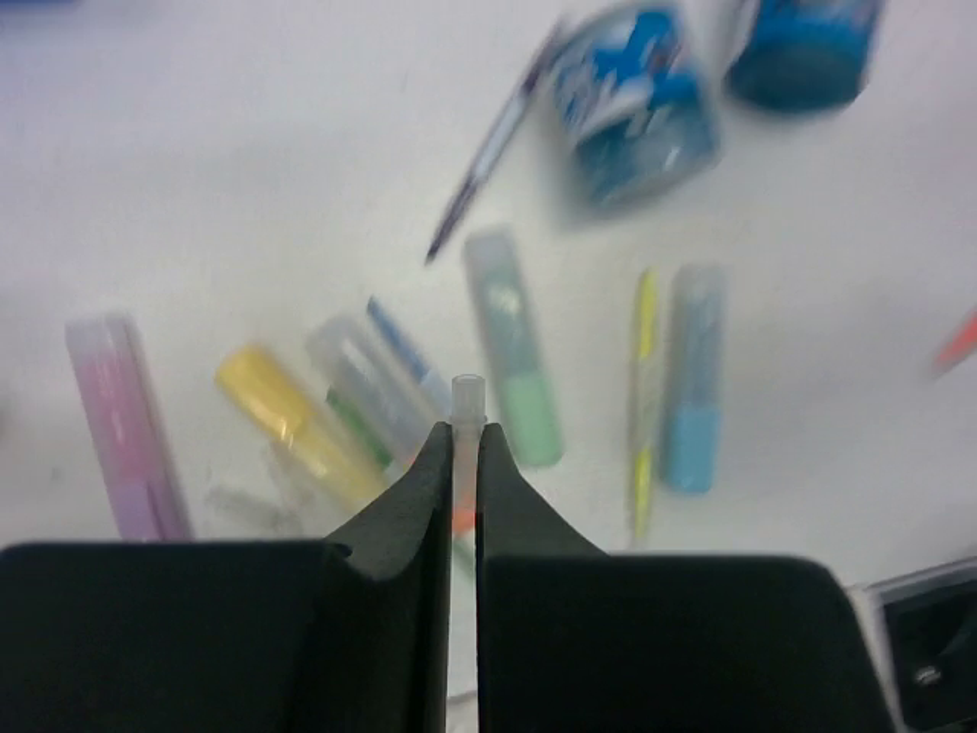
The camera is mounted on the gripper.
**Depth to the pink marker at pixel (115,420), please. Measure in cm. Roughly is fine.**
About 28 centimeters.

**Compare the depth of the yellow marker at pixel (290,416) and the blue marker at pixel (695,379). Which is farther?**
That would be the blue marker.

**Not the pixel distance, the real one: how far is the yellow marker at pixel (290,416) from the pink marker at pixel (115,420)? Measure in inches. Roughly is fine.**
Just about 3 inches.

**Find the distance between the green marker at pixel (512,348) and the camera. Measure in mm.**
Roughly 326 millimeters.

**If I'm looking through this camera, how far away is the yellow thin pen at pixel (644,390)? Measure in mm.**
The depth is 334 millimeters.

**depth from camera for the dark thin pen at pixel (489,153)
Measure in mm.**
It's roughly 331 millimeters from the lens.

